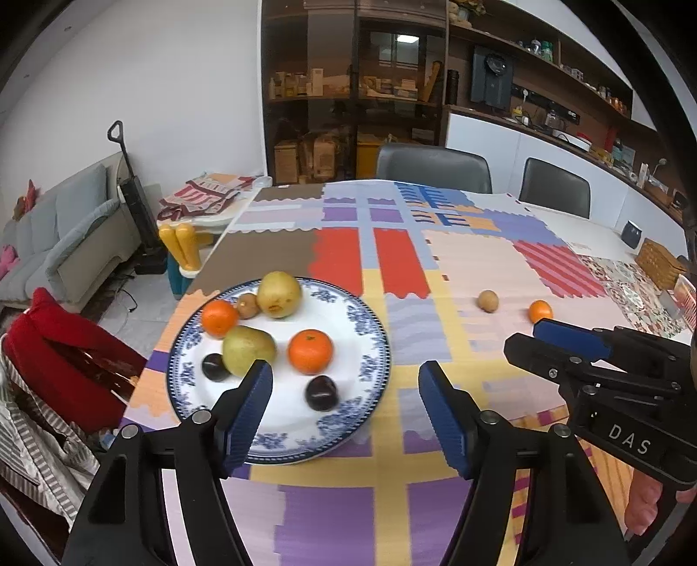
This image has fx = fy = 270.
Estimate how far from the lens point <152, 230> is.
1: 146.4 centimeters
2: 233.3 centimeters
3: 371.7 centimeters
4: 592.3 centimeters
1
Estimate how far from the lens point <474, 166> is.
1: 66.6 centimeters
2: 46.2 centimeters
1
Estimate how far from the lens point <195, 435> is.
1: 3.4 centimeters
2: 6.3 centimeters
2
